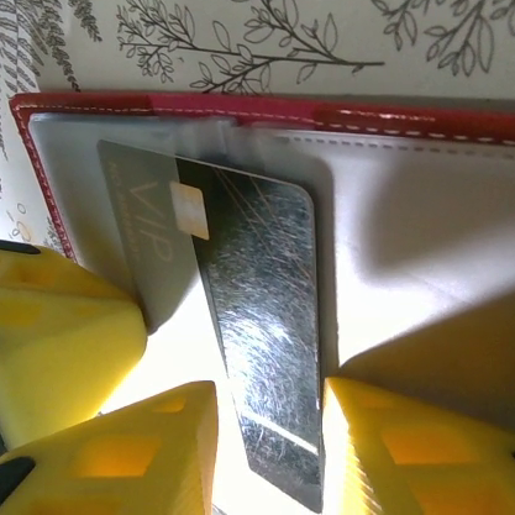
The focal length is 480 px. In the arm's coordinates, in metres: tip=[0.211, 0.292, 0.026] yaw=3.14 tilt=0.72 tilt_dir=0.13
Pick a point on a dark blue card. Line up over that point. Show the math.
Dark blue card: at (262, 293)
Going straight down, the gripper lands at: (295, 378)
Offset right in the image ≈ -0.008 m
Offset up in the image ≈ 0.019 m
Image right, in the arm's axes = (cos(yaw), sin(yaw)) = (cos(3.14), sin(3.14)) = (-1.000, 0.002)
Image up, in the arm's axes = (-sin(yaw), cos(yaw)) = (-0.002, -1.000)
Move = offset right * image right + offset up * image up = -0.008 * (-1.000, 0.002) + 0.019 * (-0.002, -1.000) = (0.008, -0.019) m
Target = tip + move = (0.211, 0.292) + (0.008, -0.019) = (0.219, 0.273) m
Distance to move = sqrt(0.008^2 + (-0.019)^2) = 0.021 m
Lined up to begin with (within 0.02 m)? 0.021 >= 0.02, so no
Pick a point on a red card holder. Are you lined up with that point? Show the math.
Red card holder: at (484, 120)
Going straight down, the gripper lands at: (295, 378)
Offset right in the image ≈ 0.025 m
Offset up in the image ≈ 0.058 m
Image right, in the arm's axes = (cos(yaw), sin(yaw)) = (cos(3.14), sin(3.14)) = (-1.000, 0.002)
Image up, in the arm's axes = (-sin(yaw), cos(yaw)) = (-0.002, -1.000)
Move = offset right * image right + offset up * image up = 0.025 * (-1.000, 0.002) + 0.058 * (-0.002, -1.000) = (-0.025, -0.058) m
Target = tip + move = (0.211, 0.292) + (-0.025, -0.058) = (0.186, 0.234) m
Distance to move = sqrt((-0.025)^2 + (-0.058)^2) = 0.063 m
Lined up (within 0.02 m)? 0.063 >= 0.02, so no
